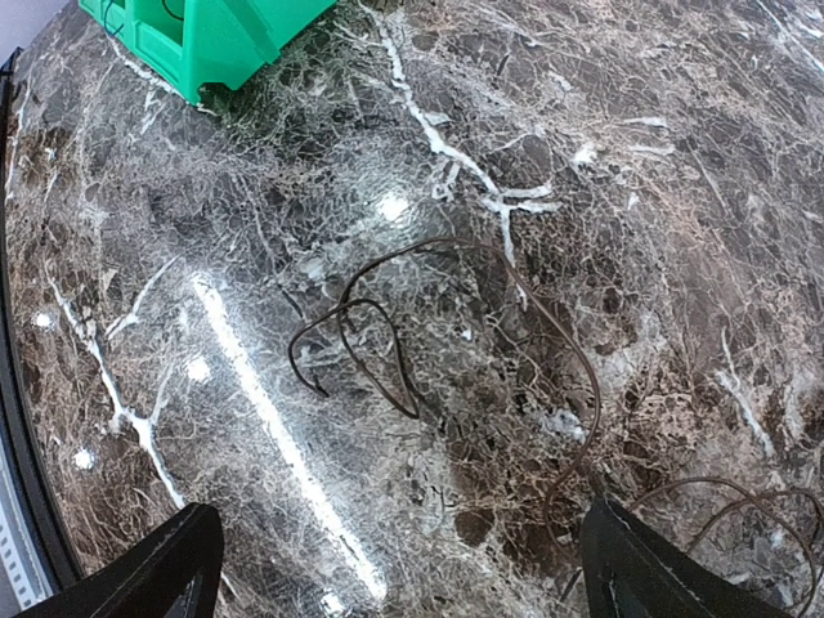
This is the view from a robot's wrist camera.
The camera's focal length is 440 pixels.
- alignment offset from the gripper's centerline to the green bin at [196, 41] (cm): left: 11, up: 14
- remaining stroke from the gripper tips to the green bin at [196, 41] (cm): 17
